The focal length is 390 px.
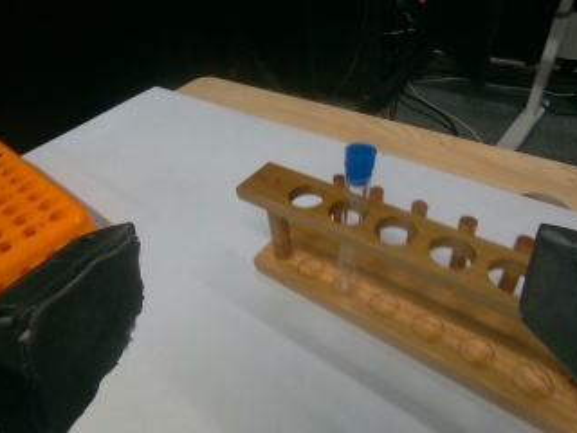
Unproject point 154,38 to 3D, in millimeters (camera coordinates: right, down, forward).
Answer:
(-441, -585, 1283)

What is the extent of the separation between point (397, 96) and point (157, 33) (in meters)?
1.073

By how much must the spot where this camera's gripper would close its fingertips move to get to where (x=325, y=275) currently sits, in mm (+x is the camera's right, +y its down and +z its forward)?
(18, 36, 173)

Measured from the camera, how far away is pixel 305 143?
0.446m

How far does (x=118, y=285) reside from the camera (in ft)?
0.252

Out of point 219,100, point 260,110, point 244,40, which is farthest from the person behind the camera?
point 244,40

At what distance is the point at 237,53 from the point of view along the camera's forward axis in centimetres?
155.9

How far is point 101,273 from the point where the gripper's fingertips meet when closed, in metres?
0.060

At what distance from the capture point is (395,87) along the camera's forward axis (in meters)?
1.768

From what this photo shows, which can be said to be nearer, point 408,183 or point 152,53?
point 408,183

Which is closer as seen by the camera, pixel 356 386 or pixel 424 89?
pixel 356 386

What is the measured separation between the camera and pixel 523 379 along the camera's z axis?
0.706ft

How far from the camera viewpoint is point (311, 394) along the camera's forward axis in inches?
9.35

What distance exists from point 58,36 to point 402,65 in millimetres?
1384

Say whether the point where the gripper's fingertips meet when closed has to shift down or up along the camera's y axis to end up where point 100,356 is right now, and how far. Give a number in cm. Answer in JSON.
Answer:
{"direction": "down", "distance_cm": 1.9}

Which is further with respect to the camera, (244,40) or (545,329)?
(244,40)

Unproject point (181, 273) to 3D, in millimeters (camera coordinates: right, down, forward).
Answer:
(-88, 47, 323)

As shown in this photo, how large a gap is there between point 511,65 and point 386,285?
209.0cm

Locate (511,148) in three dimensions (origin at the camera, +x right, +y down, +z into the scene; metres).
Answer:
(0.794, -0.241, 1.387)

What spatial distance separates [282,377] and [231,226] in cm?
15.2

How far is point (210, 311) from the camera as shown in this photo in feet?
0.956

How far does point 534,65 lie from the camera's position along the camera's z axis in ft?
6.125

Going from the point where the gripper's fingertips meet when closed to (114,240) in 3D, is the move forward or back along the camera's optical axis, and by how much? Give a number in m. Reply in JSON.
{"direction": "back", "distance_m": 0.035}

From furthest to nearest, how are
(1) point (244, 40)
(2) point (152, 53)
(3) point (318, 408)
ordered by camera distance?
(1) point (244, 40) > (2) point (152, 53) > (3) point (318, 408)

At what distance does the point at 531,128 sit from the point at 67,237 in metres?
1.661

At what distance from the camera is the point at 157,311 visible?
0.297 meters

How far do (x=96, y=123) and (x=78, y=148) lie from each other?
6.4 cm
